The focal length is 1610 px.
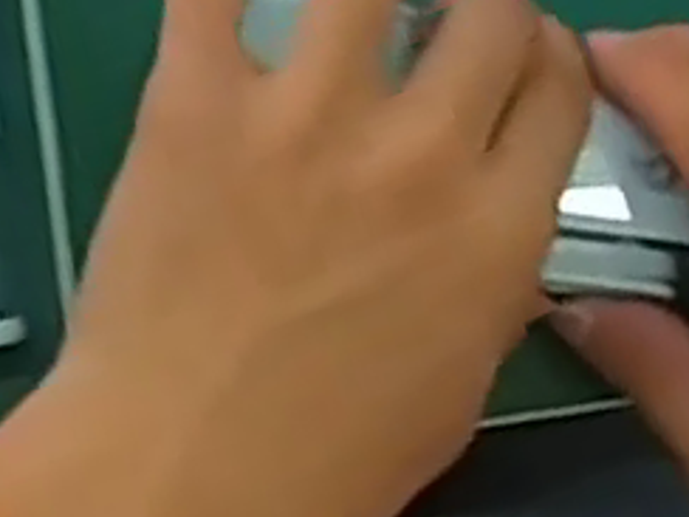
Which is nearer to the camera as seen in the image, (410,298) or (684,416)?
(410,298)

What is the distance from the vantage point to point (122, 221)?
27.5 cm

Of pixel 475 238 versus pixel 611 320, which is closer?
pixel 475 238

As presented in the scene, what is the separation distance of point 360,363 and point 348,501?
0.96 inches

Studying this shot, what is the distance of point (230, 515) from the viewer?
0.868ft

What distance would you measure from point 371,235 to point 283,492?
4.5 cm

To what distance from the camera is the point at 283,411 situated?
0.883ft

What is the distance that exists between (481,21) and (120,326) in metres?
0.09

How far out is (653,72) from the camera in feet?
1.05

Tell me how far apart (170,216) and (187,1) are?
0.132 feet

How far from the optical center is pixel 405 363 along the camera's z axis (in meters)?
0.28

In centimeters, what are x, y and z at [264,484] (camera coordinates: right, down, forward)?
(-1.3, 3.7, 26.7)

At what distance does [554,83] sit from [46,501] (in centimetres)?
12.0

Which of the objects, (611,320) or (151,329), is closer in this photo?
(151,329)

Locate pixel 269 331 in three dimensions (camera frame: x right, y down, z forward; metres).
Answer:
(-0.013, 0.012, 0.269)

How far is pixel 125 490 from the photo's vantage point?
258 mm

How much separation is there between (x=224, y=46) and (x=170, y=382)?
6.0cm

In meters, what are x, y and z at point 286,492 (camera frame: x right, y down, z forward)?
(-0.010, 0.039, 0.270)

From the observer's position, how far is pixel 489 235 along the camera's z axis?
28.2cm

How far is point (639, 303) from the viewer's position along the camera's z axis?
33.7 cm

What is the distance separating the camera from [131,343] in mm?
267
